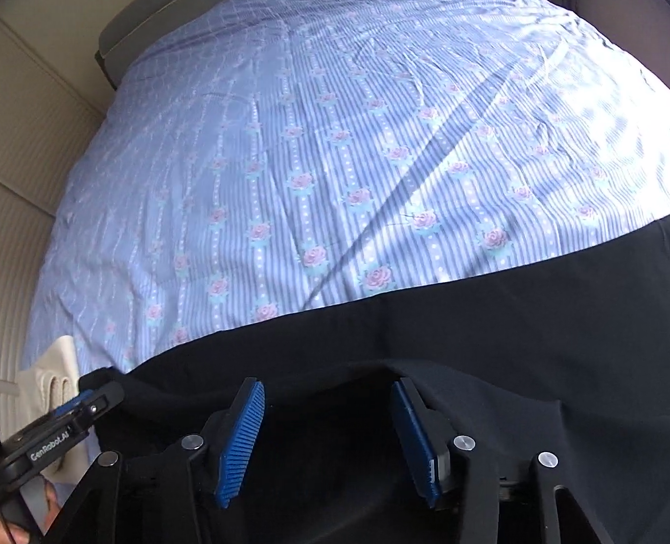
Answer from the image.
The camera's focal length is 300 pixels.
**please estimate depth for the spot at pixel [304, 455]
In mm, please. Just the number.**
180

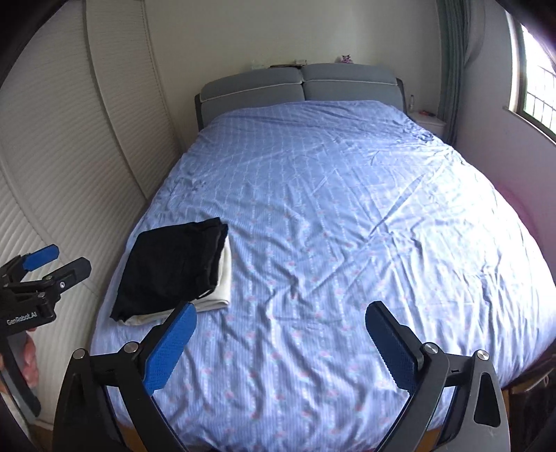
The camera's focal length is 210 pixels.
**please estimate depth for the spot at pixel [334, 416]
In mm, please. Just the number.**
294

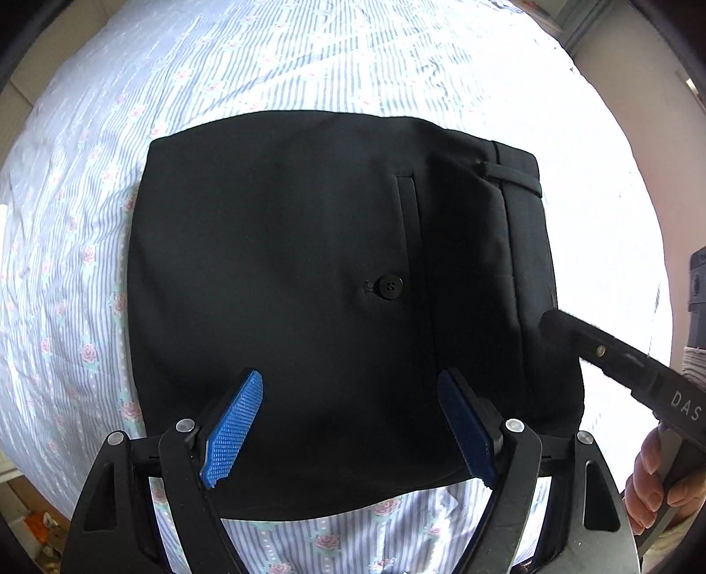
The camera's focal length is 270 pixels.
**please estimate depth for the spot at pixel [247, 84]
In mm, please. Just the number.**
187

